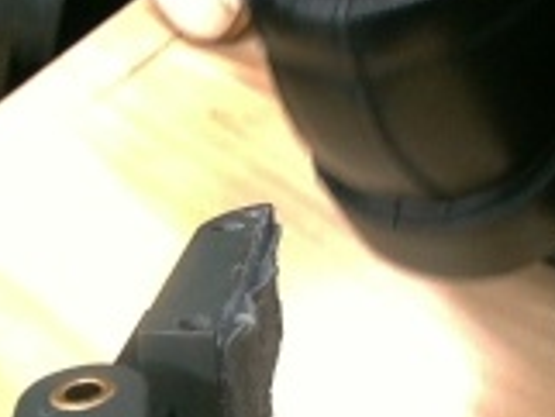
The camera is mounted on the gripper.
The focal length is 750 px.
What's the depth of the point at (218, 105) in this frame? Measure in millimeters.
459
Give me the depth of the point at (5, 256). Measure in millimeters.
433
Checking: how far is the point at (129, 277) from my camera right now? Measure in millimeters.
389
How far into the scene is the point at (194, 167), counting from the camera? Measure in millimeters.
428
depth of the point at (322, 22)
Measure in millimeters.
145
